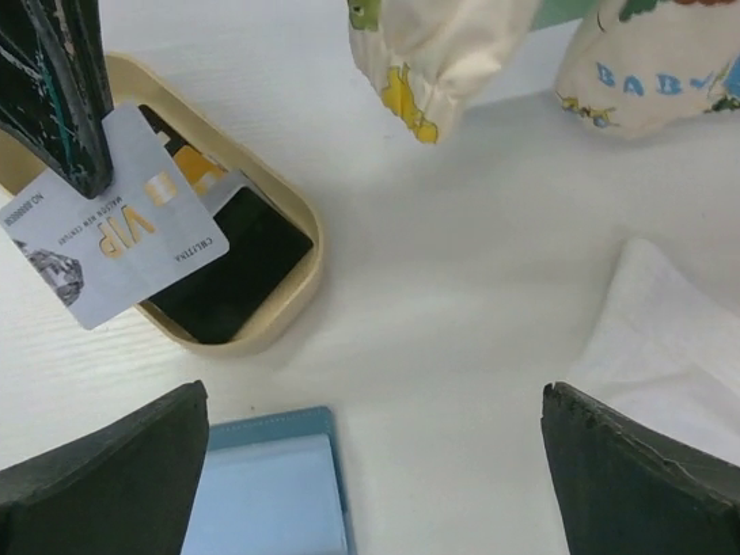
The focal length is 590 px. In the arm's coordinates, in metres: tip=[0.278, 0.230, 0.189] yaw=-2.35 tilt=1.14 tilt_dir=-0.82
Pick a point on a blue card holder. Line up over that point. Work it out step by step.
Blue card holder: at (268, 535)
Going straight down, the gripper lands at: (346, 438)
Error right in the image ≈ -0.040 m
Error up in the image ≈ -0.051 m
Image right, in the arm's axes = (cos(yaw), sin(yaw)) = (cos(-2.35), sin(-2.35)) = (-0.703, -0.711)
Image up, in the arm's axes = (-sin(yaw), cos(yaw)) = (0.711, -0.703)
Move = error right · image right + error up · image up = -0.040 · (-0.703, -0.711) + (-0.051) · (0.711, -0.703) = (-0.008, 0.064) m
Target = tip + move = (0.278, 0.230) + (-0.008, 0.064) = (0.270, 0.294) m
Length of the move = √((-0.008)² + 0.064²) = 0.064 m
Lined up to begin with (within 0.02 m)? 0.064 ≥ 0.02, so no
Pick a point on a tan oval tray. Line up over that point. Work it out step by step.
Tan oval tray: at (135, 84)
Going straight down, the gripper lands at: (346, 438)
Error right in the image ≈ -0.129 m
Error up in the image ≈ 0.203 m
Image right, in the arm's axes = (cos(yaw), sin(yaw)) = (cos(-2.35), sin(-2.35)) = (-0.703, -0.711)
Image up, in the arm's axes = (-sin(yaw), cos(yaw)) = (0.711, -0.703)
Move = error right · image right + error up · image up = -0.129 · (-0.703, -0.711) + 0.203 · (0.711, -0.703) = (0.235, -0.051) m
Target = tip + move = (0.278, 0.230) + (0.235, -0.051) = (0.513, 0.179) m
Length of the move = √(0.235² + (-0.051)²) = 0.240 m
Lined up to begin with (within 0.02 m)? 0.240 ≥ 0.02, so no
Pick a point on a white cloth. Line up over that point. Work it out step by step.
White cloth: at (691, 369)
Going straight down, the gripper lands at: (346, 438)
Error right in the image ≈ 0.190 m
Error up in the image ≈ 0.036 m
Image right, in the arm's axes = (cos(yaw), sin(yaw)) = (cos(-2.35), sin(-2.35)) = (-0.703, -0.711)
Image up, in the arm's axes = (-sin(yaw), cos(yaw)) = (0.711, -0.703)
Move = error right · image right + error up · image up = 0.190 · (-0.703, -0.711) + 0.036 · (0.711, -0.703) = (-0.108, -0.160) m
Target = tip + move = (0.278, 0.230) + (-0.108, -0.160) = (0.170, 0.070) m
Length of the move = √((-0.108)² + (-0.160)²) = 0.193 m
Lined up to begin with (within 0.02 m)? 0.193 ≥ 0.02, so no
